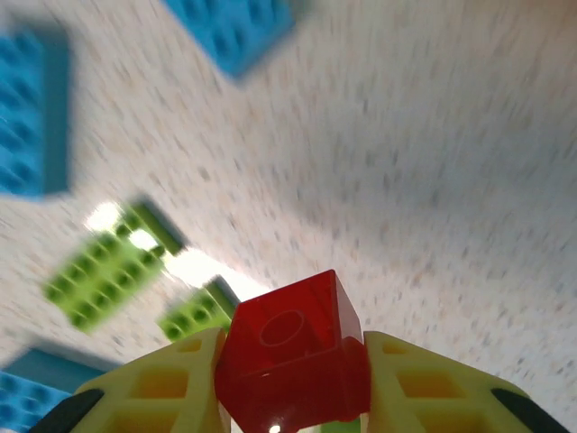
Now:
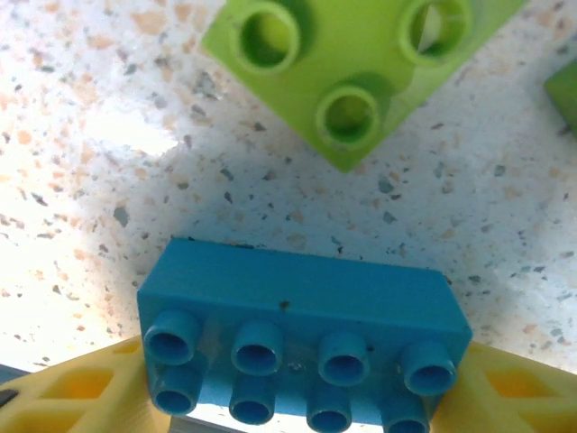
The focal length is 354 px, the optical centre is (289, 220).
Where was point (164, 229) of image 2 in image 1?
[27, 342]
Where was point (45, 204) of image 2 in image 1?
out of view
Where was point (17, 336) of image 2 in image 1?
out of view
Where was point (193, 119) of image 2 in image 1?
[45, 302]
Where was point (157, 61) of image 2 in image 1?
[35, 281]
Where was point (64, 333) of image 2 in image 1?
out of view
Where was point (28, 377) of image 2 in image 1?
on the gripper
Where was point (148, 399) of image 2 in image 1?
on the gripper
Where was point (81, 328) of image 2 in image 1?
out of view
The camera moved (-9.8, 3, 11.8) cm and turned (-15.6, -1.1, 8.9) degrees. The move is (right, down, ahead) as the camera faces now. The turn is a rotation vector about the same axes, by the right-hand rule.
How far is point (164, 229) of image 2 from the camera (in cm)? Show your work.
In image 1: (27, 342)
Lens distortion: small
Corrected for the turn = (27, 342) rotated by (15.6, 1.1, -8.9) degrees = (67, 275)
Parallax in x = 67 - 164 = -97 px
Pixels from centre = 67 - 289 = -222 px
Depth = (focal length * move right - pixels from centre * move ahead) / parallax = (354 * (-9.8) - (-222) * 11.8) / (-97) = (-3469.2 - (-2619.6)) / (-97) = -849.6 / (-97) = 8.8 cm
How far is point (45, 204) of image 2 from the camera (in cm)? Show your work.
In image 1: out of view, so can't triangulate
Depth by eye ~ 8.0 cm
